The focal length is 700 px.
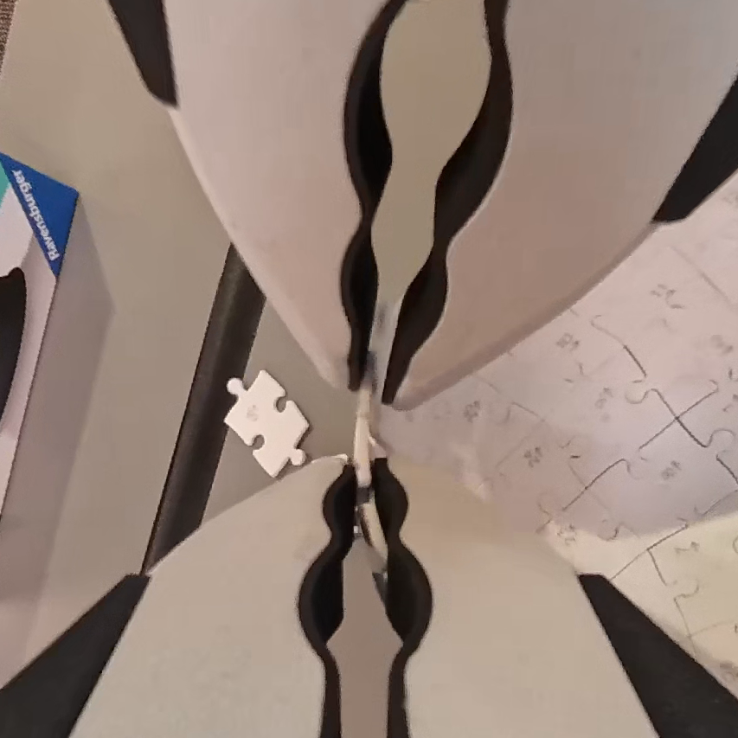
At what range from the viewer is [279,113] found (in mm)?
91

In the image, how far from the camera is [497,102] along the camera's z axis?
3.56 inches

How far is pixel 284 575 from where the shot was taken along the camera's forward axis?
3.58 inches

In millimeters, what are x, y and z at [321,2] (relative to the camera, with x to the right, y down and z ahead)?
(-5, -36, 82)

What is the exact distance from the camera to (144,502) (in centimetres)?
27.6

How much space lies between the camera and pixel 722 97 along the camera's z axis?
8.1 cm

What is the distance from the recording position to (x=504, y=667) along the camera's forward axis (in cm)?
7.5

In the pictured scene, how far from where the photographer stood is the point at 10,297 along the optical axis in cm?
30.0

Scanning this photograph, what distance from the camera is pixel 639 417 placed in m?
0.179

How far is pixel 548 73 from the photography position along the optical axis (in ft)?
0.270
